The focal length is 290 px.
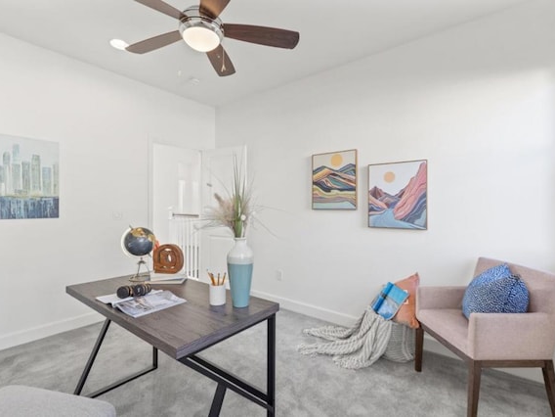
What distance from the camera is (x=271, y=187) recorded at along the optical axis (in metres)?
3.71

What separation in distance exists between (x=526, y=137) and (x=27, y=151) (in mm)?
4171

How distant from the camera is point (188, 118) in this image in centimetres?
399

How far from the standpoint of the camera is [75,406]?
1077mm

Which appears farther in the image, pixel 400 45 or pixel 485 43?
pixel 400 45

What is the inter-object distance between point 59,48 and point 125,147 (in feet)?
3.52

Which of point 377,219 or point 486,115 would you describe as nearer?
point 486,115

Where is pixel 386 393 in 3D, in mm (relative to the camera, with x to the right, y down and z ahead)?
(730, 1235, 1949)

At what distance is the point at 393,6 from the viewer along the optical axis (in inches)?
86.1

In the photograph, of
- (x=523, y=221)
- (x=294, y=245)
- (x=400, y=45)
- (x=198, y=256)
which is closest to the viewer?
(x=523, y=221)

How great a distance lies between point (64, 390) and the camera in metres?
1.91

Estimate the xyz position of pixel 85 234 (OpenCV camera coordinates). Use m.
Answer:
(-2.03, 0.27, 2.98)

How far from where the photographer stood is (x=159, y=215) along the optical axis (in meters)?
5.93

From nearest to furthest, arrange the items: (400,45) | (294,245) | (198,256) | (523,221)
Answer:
(523,221) → (400,45) → (294,245) → (198,256)

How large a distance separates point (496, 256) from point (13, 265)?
13.4 feet

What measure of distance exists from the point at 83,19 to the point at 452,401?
3.87 m

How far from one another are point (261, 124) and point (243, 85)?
20.7 inches

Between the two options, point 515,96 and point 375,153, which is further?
point 375,153

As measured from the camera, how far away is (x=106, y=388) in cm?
186

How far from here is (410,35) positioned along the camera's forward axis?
2574mm

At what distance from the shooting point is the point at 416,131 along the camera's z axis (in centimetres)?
264

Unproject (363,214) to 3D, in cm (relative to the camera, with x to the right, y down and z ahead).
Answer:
(88, 6, 295)

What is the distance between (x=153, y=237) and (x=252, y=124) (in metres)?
2.37
